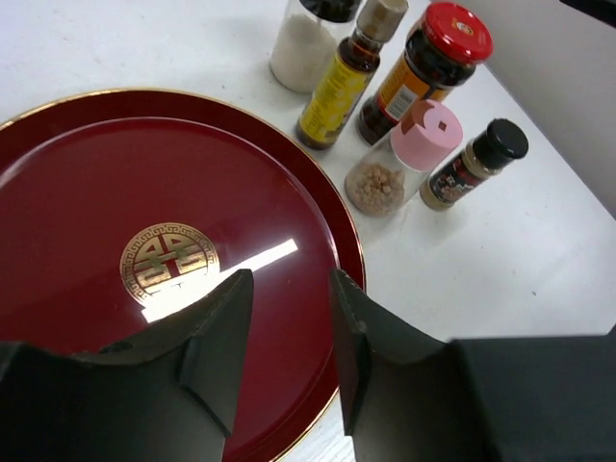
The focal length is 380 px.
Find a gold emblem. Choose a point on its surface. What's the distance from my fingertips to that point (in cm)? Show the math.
Where the fingertips would meet: at (289, 278), depth: about 14.9 cm
Gold emblem: at (167, 262), depth: about 28.2 cm
Forward = object depth - fingertip depth = 28.2 - 14.9 = 13.3 cm
Right of the fingertips: about -9.5 cm
Down from the fingertips: about 0.3 cm
Straight-line distance = sqrt(forward^2 + right^2 + down^2) = sqrt(13.3^2 + (-9.5)^2 + 0.3^2) = 16.3 cm
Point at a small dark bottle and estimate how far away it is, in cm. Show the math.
Position in the image: (356, 62)
Edge pixels: (332, 60), (370, 80)
Size in pixels = sqrt((370 - 332)^2 + (80 - 60)^2) = 43 px
True size: about 3.4 cm
Distance = focal length * true size / size in pixels = 380 * 3.4 / 43 = 30.0 cm
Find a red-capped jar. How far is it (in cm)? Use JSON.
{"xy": [449, 40], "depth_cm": 29.2}
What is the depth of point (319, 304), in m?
0.308
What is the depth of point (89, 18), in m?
0.354
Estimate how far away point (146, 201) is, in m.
0.296
